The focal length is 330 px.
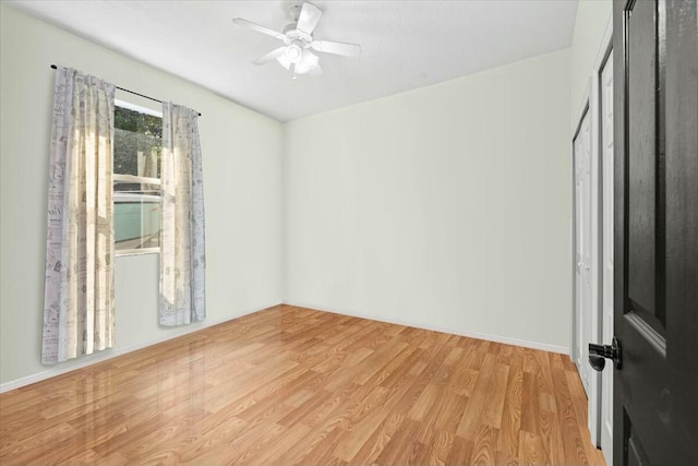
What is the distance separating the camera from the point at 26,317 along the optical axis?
2453mm

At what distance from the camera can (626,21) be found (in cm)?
69

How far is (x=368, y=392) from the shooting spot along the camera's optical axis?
2305mm

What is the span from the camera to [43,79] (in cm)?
252

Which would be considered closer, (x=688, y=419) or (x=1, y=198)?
(x=688, y=419)

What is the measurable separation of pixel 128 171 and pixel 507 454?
367 cm

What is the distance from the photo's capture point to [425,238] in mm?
3740

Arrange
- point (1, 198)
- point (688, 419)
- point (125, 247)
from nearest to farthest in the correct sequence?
point (688, 419) → point (1, 198) → point (125, 247)

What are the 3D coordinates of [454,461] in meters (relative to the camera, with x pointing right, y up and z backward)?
(0.51, -1.11, -1.63)

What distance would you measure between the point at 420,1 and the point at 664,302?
2.50 metres

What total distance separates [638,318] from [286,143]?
4736mm

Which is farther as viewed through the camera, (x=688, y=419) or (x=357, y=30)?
(x=357, y=30)

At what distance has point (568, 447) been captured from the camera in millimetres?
1712

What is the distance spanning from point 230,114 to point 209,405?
3267mm

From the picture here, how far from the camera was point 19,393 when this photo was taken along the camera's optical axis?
2.31 metres

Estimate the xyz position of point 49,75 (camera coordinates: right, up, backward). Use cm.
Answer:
(-229, 120, -255)

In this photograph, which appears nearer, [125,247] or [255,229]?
[125,247]

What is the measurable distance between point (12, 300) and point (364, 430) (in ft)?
8.58

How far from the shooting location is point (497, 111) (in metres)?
3.29

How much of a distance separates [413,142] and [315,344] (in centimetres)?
242

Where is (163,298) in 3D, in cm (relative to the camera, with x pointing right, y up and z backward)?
(-185, -65, -332)

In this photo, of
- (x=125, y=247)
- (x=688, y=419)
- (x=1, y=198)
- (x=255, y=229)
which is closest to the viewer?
(x=688, y=419)

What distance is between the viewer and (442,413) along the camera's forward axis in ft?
6.71
